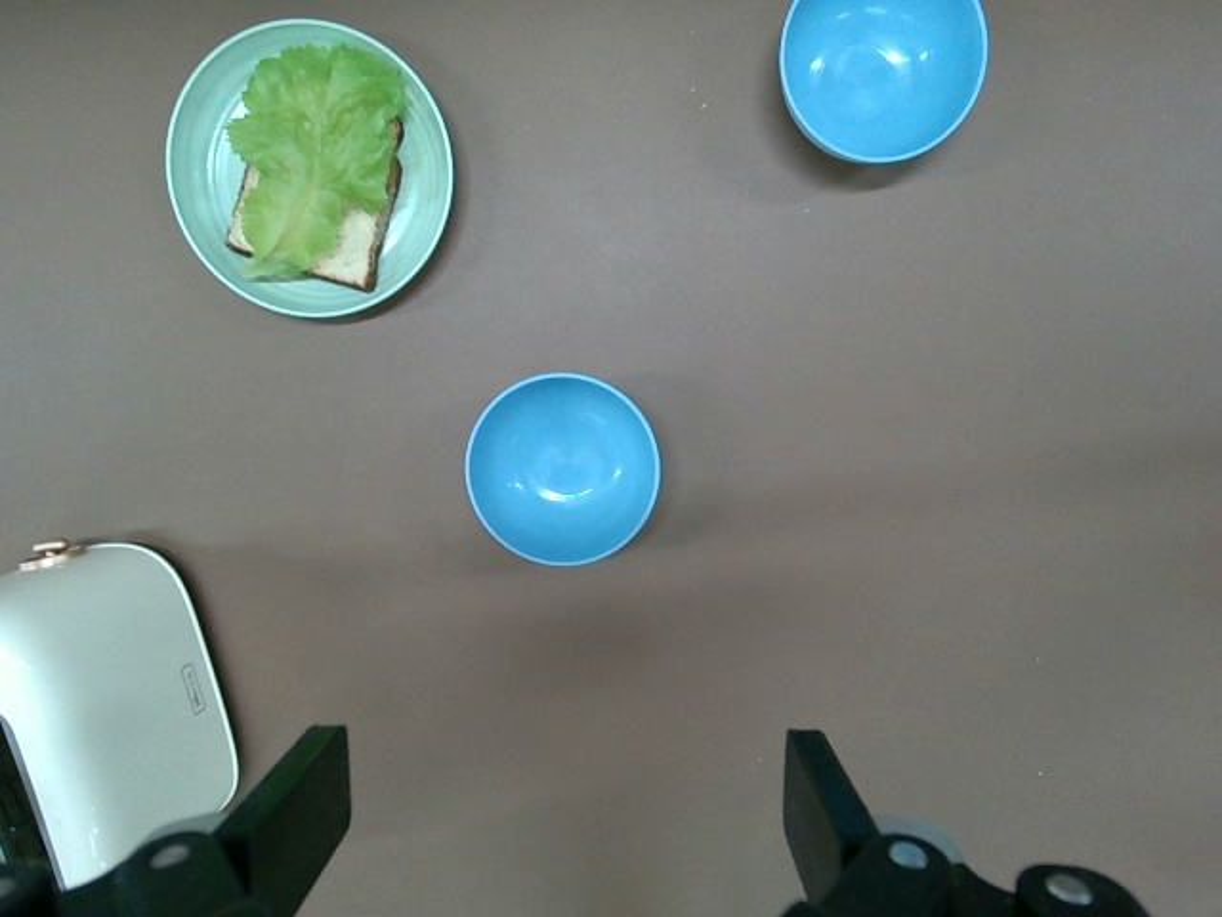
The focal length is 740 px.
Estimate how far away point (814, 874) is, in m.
0.12
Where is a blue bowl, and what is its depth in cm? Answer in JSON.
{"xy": [562, 453], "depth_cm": 55.7}
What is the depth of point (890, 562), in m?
0.58
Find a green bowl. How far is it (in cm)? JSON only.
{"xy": [205, 170], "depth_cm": 53.3}
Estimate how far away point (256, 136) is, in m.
0.51
